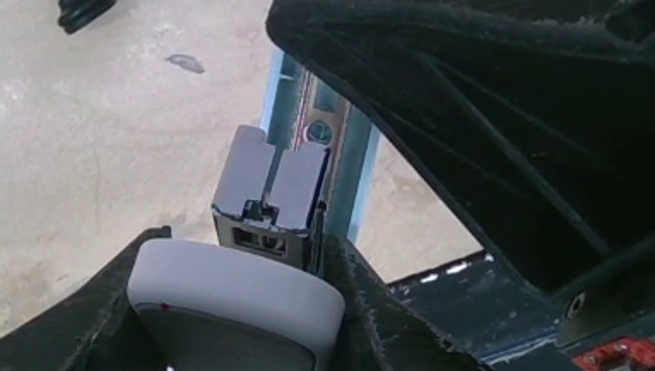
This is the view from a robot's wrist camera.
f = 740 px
Question: Find the depth of point (x=230, y=238).
Answer: roughly 10.8 cm

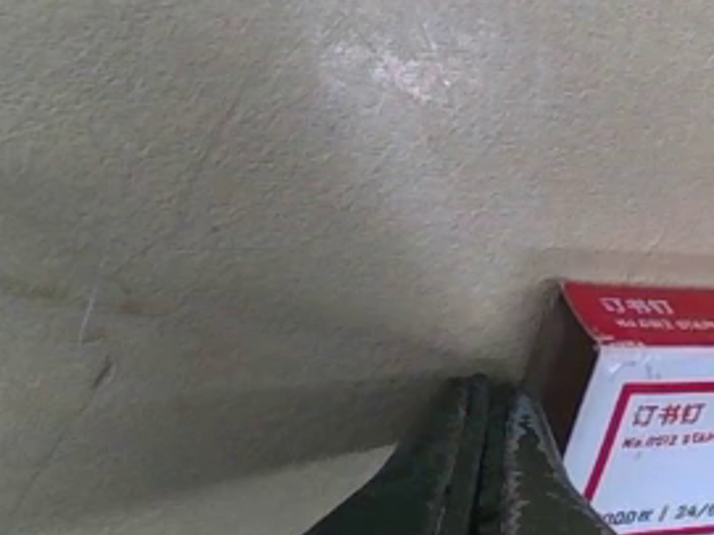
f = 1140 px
Question: Find the depth of point (x=522, y=262).
Answer: roughly 14.1 cm

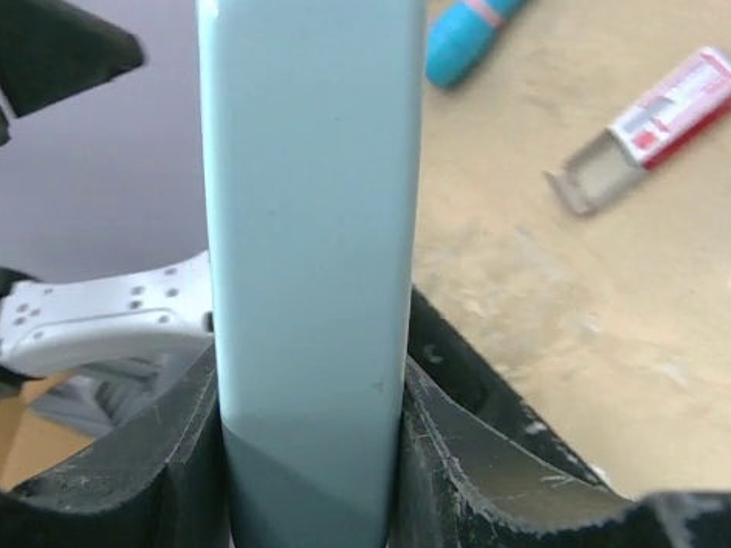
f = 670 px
Question: Find the depth of point (x=459, y=150).
Answer: roughly 53.1 cm

